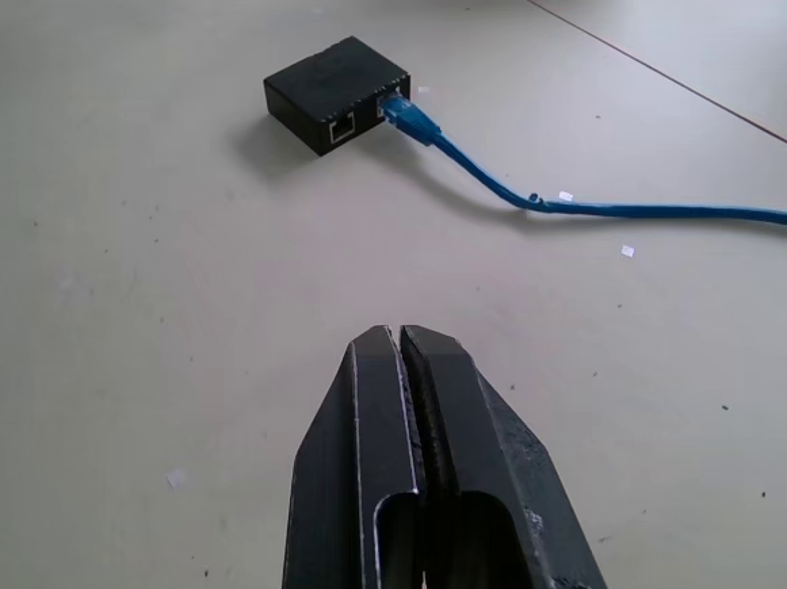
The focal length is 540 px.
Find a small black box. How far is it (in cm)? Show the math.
Location: (324, 95)
Edge pixels: (282, 122), (396, 65)
Apparent span = √((396 − 282)² + (122 − 65)²) = 127 px
Real span ≈ 6.3 cm
Depth = focal length × real span / apparent span = 540 × 6.3 / 127 = 26.8 cm
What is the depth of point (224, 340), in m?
0.20
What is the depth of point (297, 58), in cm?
30.1
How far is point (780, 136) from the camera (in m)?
0.25
